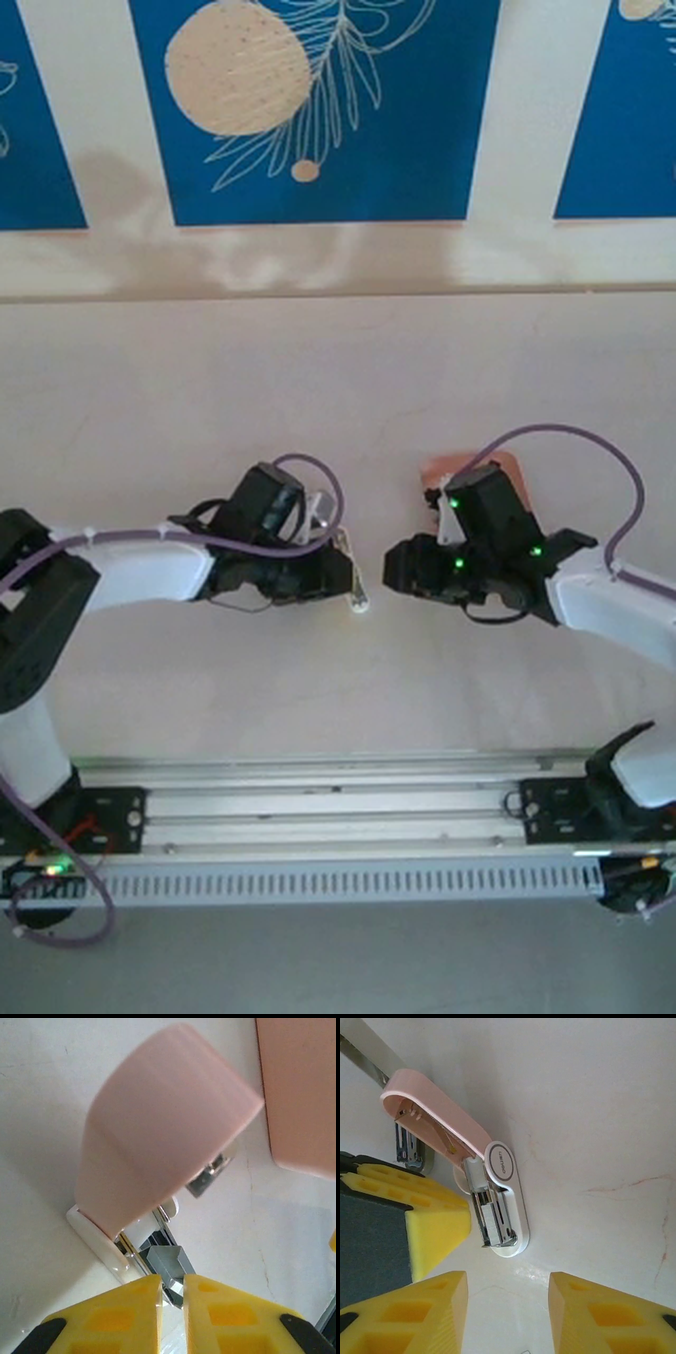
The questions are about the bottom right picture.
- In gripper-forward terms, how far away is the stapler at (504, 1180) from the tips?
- The gripper's remaining advance to be level with the stapler at (504, 1180) is 6.7 cm.
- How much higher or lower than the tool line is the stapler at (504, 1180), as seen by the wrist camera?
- In end-effector coordinates, the vertical delta from the gripper's pointing axis to the stapler at (504, 1180) is 0.7 cm up.
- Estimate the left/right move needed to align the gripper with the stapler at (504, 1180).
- The sideways correction needed to align the end effector with the stapler at (504, 1180) is 0.2 cm left.
